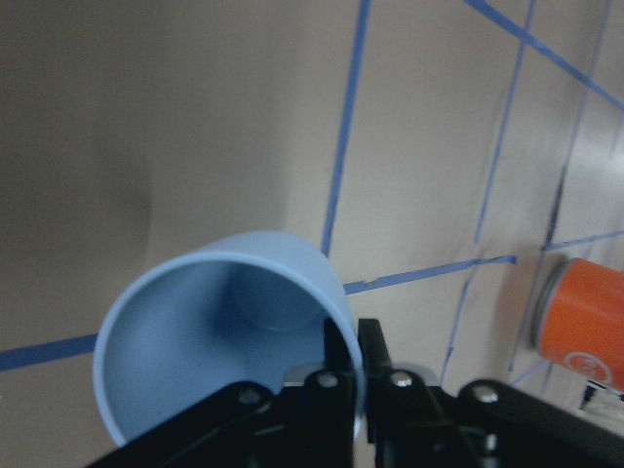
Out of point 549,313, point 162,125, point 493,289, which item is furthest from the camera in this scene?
point 549,313

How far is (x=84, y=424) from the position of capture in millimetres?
233

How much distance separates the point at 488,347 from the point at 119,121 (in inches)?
22.35

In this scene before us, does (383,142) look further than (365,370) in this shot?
Yes

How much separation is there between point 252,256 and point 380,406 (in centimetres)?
5.2

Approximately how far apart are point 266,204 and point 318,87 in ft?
0.256

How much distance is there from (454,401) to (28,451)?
0.212 m

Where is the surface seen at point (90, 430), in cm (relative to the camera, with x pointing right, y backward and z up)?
(-11.9, -23.6, -10.3)

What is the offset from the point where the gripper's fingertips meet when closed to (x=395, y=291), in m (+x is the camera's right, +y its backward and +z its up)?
(0.056, -0.249, -0.014)

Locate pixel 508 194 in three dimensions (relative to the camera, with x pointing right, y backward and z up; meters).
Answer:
(0.216, -0.524, 0.044)

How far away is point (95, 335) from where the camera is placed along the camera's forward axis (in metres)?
0.223

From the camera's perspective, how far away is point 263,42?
0.242 metres

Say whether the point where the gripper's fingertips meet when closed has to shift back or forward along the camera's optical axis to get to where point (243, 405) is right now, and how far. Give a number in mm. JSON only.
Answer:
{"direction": "back", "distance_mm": 57}

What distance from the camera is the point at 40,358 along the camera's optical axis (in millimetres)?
208

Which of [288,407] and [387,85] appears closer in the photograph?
[288,407]

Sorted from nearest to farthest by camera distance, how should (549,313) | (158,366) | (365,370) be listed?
(365,370)
(158,366)
(549,313)

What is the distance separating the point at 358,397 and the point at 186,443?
0.173ft

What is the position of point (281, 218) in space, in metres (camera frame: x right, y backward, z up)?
(-0.024, -0.288, 0.009)

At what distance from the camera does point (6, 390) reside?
20.2cm

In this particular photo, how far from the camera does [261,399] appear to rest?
0.349 feet

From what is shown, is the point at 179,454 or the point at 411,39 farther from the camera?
the point at 411,39

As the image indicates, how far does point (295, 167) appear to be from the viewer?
28.3cm

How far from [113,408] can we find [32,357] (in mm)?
98

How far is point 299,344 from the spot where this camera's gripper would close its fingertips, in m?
0.073

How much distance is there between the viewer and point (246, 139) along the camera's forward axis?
25.2 centimetres

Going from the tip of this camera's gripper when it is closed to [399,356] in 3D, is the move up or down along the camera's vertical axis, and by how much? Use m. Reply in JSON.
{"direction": "down", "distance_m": 0.084}

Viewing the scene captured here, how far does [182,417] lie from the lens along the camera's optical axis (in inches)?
3.86
